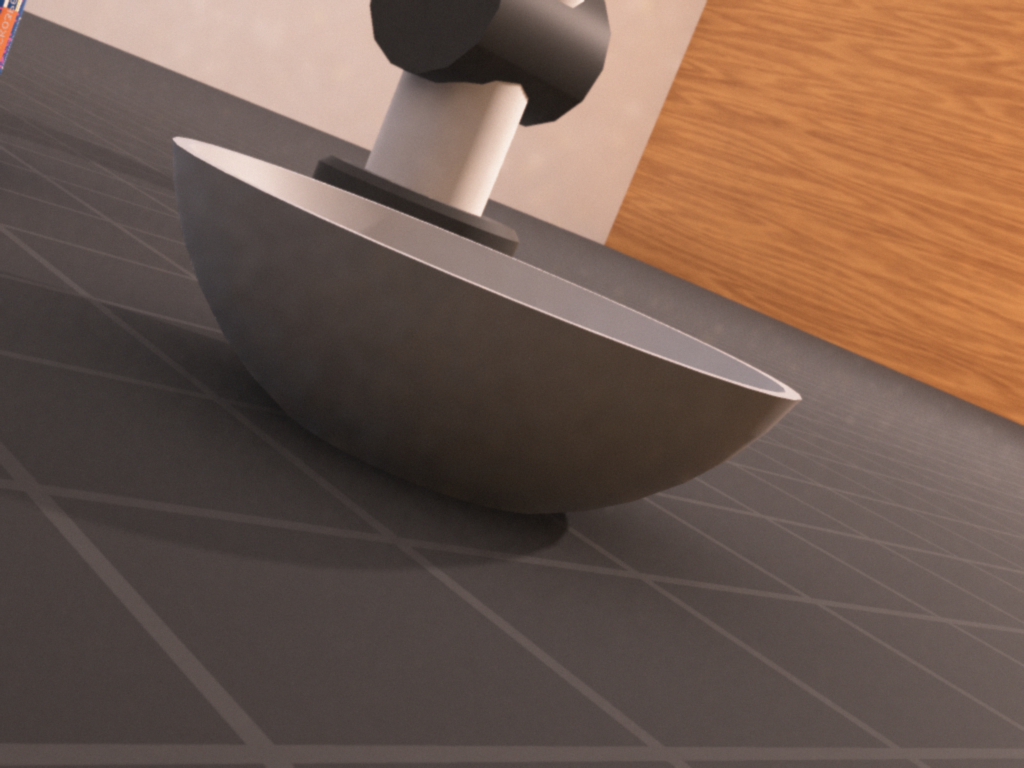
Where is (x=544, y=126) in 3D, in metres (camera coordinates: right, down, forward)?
(0.103, -0.817, 4.315)

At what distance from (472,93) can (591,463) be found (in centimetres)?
38.8

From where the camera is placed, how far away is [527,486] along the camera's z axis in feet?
0.713

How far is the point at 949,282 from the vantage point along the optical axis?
3740 mm

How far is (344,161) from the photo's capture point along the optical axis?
577 mm

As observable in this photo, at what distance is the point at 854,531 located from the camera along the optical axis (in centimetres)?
38.2

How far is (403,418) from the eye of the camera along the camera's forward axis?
8.14 inches

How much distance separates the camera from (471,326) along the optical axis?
19.2 centimetres

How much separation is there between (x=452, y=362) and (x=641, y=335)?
104mm

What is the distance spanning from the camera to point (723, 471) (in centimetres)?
39.2

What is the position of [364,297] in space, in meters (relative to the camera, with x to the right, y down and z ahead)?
(-0.021, -0.012, 0.195)

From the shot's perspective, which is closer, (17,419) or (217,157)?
(17,419)

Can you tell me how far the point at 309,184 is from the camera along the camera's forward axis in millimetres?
285

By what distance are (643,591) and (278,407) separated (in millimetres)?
72

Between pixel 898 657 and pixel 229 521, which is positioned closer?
pixel 229 521

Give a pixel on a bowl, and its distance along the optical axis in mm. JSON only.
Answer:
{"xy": [454, 349], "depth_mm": 195}

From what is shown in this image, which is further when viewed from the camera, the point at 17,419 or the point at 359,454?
the point at 359,454

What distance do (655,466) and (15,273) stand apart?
5.14 inches
